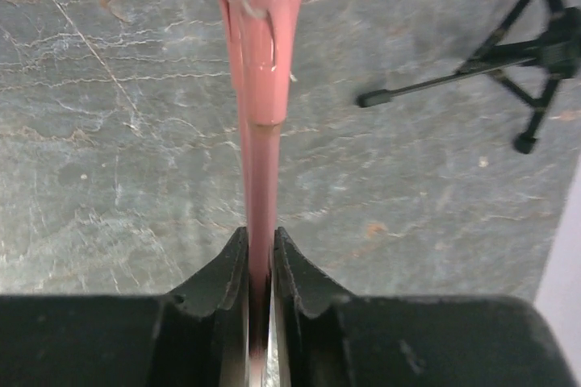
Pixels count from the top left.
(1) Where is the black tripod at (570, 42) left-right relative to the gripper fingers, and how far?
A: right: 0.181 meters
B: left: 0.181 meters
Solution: A: right: 0.181 meters
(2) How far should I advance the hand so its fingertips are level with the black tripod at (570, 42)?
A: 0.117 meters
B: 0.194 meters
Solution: A: 0.117 meters
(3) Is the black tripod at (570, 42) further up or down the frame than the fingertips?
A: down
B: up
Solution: B: up
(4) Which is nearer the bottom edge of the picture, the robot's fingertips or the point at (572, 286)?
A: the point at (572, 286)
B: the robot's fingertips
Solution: A: the point at (572, 286)
